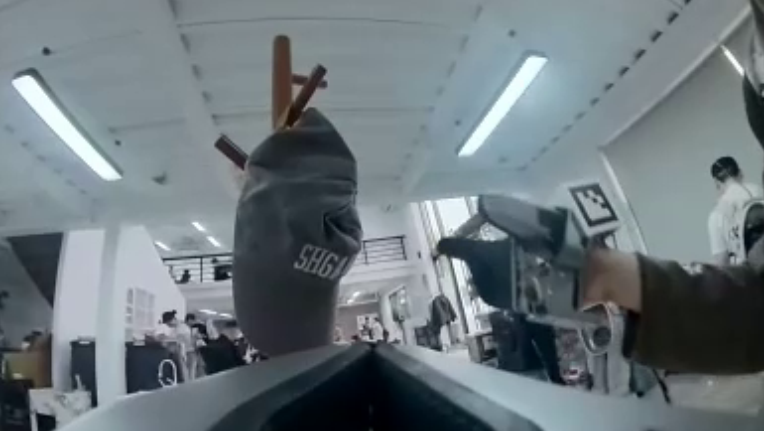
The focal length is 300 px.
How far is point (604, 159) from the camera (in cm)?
287.2
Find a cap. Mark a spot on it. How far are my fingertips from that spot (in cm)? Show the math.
Where the fingertips would meet: pixel (385, 339), depth ≈ 11.0 cm
Cap: pixel (296, 231), depth ≈ 25.2 cm
Ahead = object depth - fingertip depth = 25.2 - 11.0 = 14.2 cm
Right of the fingertips ≈ -6.6 cm
Down from the fingertips ≈ -2.8 cm
Straight-line distance = √(ahead² + right² + down²) = √(14.2² + (-6.6)² + (-2.8)²) = 15.9 cm
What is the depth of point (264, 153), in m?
0.294
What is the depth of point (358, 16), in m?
1.616
